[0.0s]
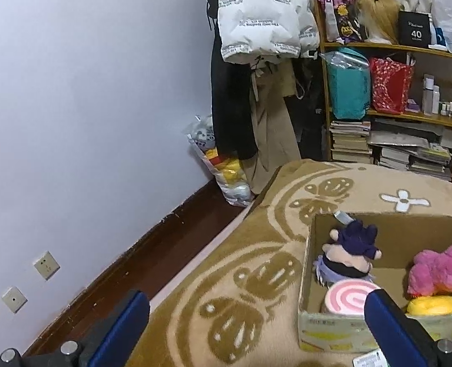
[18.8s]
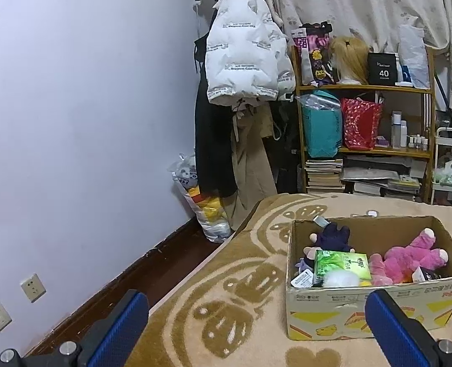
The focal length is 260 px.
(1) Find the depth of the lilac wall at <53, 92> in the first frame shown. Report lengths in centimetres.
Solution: 73.0 centimetres
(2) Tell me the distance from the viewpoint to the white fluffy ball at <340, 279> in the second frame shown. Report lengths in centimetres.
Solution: 25.0 centimetres
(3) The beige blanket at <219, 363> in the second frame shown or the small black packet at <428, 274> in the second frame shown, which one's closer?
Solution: the small black packet
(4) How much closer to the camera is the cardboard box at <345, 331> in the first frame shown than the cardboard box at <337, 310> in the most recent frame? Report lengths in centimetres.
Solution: 4.9 centimetres
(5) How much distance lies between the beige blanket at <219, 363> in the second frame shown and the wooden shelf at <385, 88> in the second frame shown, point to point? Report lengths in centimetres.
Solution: 122.1 centimetres
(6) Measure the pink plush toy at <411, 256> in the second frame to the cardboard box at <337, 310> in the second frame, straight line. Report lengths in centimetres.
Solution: 14.5 centimetres
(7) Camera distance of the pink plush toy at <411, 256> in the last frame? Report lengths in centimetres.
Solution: 28.0 centimetres
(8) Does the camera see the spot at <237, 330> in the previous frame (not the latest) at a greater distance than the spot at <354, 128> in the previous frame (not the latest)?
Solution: no
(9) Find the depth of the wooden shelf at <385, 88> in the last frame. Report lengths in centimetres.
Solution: 96.4 centimetres
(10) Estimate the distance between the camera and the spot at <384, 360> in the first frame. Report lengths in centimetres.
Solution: 19.4 centimetres
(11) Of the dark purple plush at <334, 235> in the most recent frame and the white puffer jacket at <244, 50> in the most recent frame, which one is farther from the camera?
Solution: the white puffer jacket
